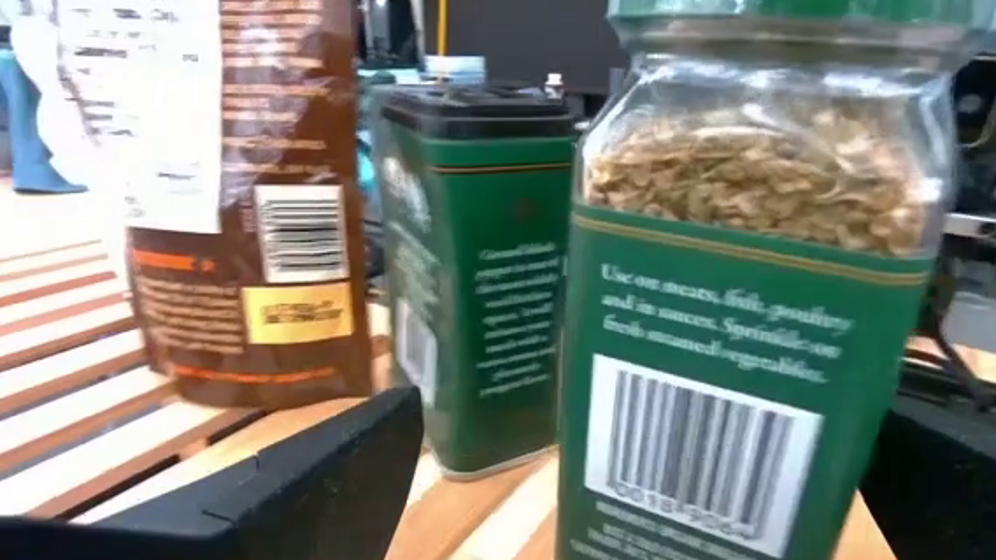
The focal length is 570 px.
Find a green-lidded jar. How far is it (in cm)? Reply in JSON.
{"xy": [765, 172], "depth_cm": 6.4}
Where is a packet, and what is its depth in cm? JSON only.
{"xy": [207, 79], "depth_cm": 12.8}
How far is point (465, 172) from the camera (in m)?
0.105
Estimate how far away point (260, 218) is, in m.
0.137
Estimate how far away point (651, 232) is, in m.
0.071
